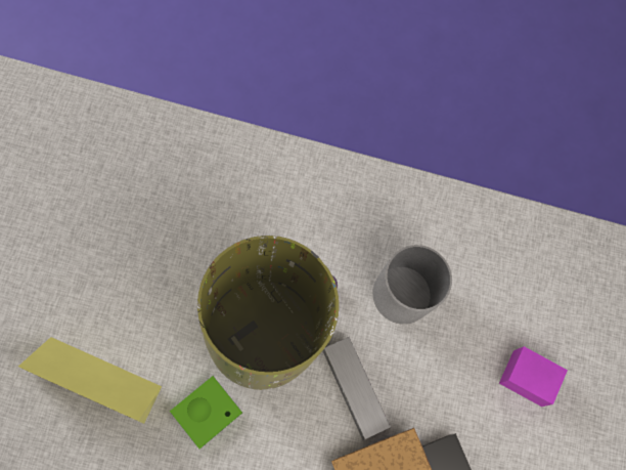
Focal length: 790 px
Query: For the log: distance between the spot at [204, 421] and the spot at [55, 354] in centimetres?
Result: about 18 cm
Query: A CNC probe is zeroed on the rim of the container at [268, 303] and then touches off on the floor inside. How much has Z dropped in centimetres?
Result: about 17 cm
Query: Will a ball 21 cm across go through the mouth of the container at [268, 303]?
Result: no
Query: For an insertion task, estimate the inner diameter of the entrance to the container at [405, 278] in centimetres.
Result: about 7 cm
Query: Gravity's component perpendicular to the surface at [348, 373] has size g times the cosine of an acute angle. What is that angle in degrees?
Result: about 0 deg
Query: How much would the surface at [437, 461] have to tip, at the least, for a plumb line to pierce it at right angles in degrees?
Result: about 0 deg
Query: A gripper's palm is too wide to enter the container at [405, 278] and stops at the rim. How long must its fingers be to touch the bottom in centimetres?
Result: about 9 cm
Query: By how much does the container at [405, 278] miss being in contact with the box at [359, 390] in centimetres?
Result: about 5 cm
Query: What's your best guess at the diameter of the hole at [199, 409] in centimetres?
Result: about 3 cm
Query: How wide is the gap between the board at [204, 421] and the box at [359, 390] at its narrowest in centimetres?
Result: about 11 cm
